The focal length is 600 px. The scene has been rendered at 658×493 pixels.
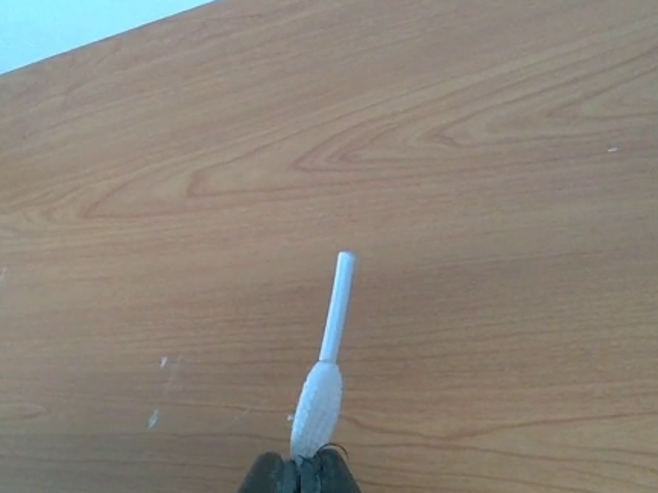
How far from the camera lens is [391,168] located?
1.301ft

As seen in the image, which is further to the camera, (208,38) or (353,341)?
(208,38)

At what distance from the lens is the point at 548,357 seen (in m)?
0.309

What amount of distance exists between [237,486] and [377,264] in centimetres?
15.6

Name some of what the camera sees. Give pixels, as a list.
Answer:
- aglet [333,306]

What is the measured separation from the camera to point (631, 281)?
310mm

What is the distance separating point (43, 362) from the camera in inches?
17.51

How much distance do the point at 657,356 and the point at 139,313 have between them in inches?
12.78

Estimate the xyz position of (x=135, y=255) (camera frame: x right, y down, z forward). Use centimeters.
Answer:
(-15.0, 0.7, 45.5)

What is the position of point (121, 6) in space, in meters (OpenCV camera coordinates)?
(-0.200, -0.230, 0.570)

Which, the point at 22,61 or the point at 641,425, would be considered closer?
the point at 641,425

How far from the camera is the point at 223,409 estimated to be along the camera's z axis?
14.49 inches

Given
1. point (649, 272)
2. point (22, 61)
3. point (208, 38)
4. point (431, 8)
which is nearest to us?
point (649, 272)

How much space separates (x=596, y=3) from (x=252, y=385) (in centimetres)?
32.1

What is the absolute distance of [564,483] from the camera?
0.282 m

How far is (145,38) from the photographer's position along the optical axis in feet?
1.877

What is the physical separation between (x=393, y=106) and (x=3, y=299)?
14.23 inches

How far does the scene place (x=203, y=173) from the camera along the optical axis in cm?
46.3
